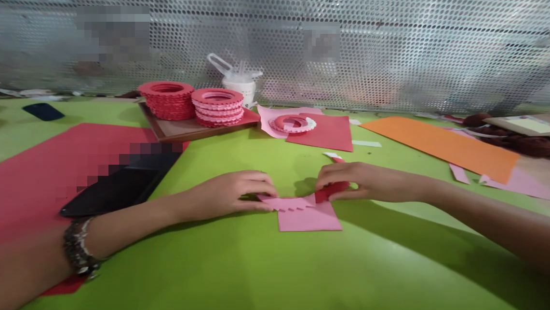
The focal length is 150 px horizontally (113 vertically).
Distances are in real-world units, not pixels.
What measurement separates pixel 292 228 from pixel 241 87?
46.8 centimetres

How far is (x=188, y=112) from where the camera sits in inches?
15.24

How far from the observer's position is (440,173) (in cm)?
28.7

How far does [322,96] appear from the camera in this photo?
562 mm

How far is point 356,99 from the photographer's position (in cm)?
56.4

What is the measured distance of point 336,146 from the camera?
1.131 feet

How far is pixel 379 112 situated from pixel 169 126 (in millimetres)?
687

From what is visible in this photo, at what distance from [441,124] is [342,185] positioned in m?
0.566

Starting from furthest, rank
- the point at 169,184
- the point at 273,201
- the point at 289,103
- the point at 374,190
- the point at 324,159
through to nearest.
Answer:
the point at 289,103 → the point at 324,159 → the point at 169,184 → the point at 273,201 → the point at 374,190

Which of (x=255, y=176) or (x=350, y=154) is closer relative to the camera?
(x=255, y=176)

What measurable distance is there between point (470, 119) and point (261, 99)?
2.374 feet

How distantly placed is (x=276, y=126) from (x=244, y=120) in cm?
8.6

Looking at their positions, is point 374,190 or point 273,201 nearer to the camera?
point 374,190

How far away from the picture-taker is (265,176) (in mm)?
205

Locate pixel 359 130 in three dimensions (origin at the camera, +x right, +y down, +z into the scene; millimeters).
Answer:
(230, -87, 412)

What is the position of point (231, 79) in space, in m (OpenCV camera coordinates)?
(-0.120, -0.274, 0.426)

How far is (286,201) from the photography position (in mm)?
207

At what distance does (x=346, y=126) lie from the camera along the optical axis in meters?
0.421

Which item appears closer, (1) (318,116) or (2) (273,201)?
(2) (273,201)

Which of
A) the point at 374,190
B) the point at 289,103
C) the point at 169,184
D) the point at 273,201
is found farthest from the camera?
the point at 289,103

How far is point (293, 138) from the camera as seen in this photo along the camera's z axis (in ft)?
1.193

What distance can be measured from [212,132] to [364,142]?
0.362m

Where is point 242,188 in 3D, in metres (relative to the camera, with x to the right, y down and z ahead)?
(-0.036, 0.050, 0.174)
